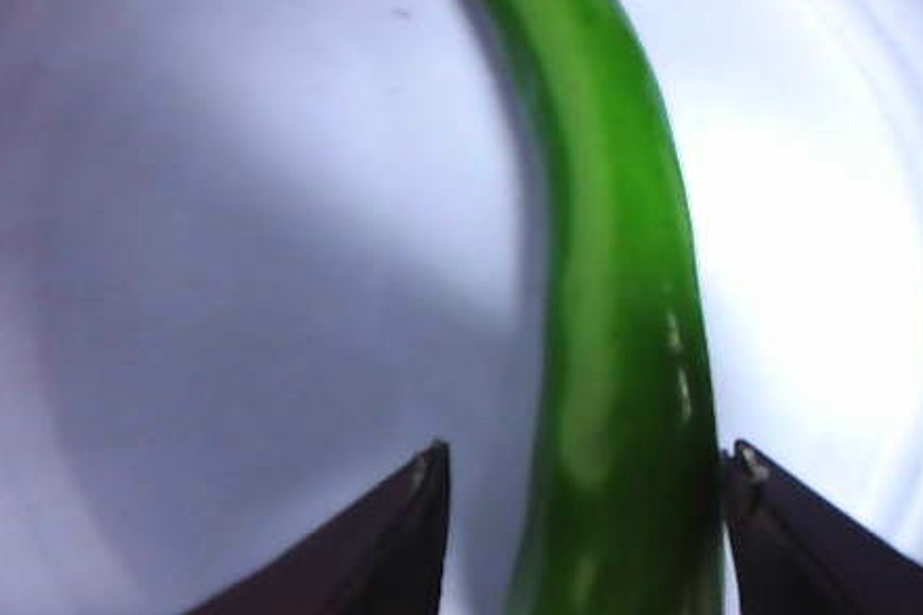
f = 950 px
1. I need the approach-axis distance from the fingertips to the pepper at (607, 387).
1.1 in
